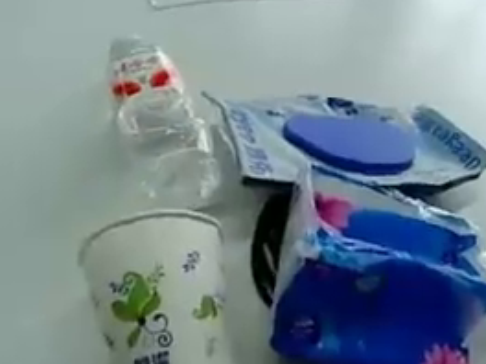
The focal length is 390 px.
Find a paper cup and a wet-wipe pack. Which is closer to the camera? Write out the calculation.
Paper cup: pixel (157, 307), depth ≈ 15.3 cm
Wet-wipe pack: pixel (352, 142), depth ≈ 26.9 cm
Compare the depths: 15.3 < 26.9
Closer: paper cup
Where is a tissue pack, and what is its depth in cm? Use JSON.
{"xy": [383, 282], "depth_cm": 18.9}
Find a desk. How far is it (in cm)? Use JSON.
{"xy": [393, 6], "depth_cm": 51.2}
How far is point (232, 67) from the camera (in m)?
0.345
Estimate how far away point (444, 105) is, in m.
0.370
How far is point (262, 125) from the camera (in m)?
0.265
